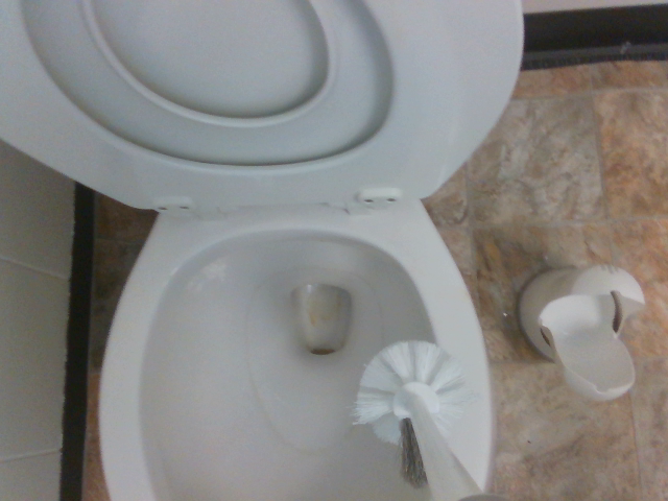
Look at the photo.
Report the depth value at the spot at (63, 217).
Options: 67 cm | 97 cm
97 cm
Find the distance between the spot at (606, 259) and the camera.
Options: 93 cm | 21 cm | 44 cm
93 cm
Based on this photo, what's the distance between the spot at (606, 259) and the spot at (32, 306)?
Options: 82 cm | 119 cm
82 cm
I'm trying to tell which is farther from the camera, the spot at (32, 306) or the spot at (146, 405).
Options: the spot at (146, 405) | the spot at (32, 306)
the spot at (32, 306)
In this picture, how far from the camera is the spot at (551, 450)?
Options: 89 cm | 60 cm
89 cm
